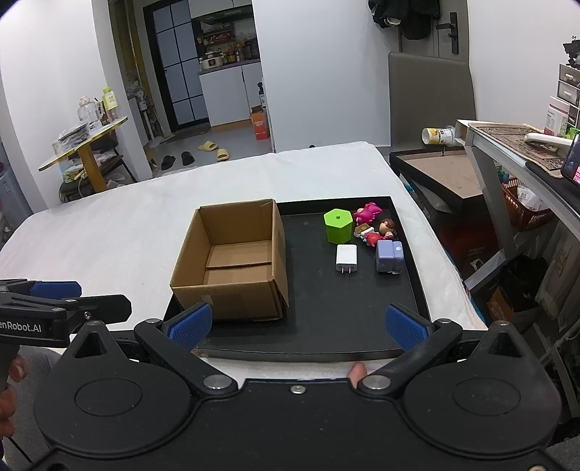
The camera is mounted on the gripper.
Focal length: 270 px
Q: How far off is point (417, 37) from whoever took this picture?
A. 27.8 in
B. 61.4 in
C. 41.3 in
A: C.
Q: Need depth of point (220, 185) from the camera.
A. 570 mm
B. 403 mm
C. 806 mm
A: C.
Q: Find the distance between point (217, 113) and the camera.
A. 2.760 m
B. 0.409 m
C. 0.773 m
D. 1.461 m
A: A.
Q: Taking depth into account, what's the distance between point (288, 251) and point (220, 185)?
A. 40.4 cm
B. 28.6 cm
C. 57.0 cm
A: A.
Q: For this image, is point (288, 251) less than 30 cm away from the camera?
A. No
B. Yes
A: A.
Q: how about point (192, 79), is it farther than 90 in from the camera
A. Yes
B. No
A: A.
